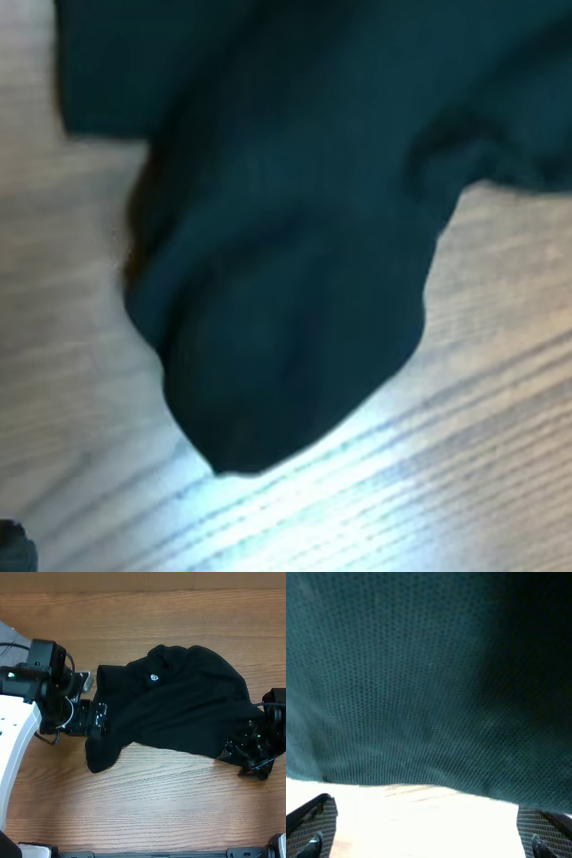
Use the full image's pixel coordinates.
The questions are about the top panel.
> Give me the depth of the hanging sleeve near column 288, row 317.
a. 13.0 centimeters
b. 24.2 centimeters
b
> distance camera the surface at column 451, row 357
a. 49.2 centimeters
b. 26.5 centimeters
b
> What's the camera's distance to the surface at column 302, row 3?
a. 21.8 centimeters
b. 47.5 centimeters
a
> what is distance between the surface at column 66, row 537 and the hanging sleeve near column 288, row 317
a. 11.3 centimeters
b. 23.5 centimeters
c. 49.2 centimeters
a
> Along the viewing direction, how far away is the surface at column 159, row 438?
a. 12.0 centimeters
b. 51.6 centimeters
c. 24.9 centimeters
c
> How far off is the surface at column 315, row 424 from whoever took this picture?
a. 55.7 centimeters
b. 25.6 centimeters
b
> How far is the surface at column 159, row 438 to the surface at column 302, row 3?
a. 15.4 centimeters
b. 2.2 centimeters
c. 8.0 centimeters
d. 4.2 centimeters
a
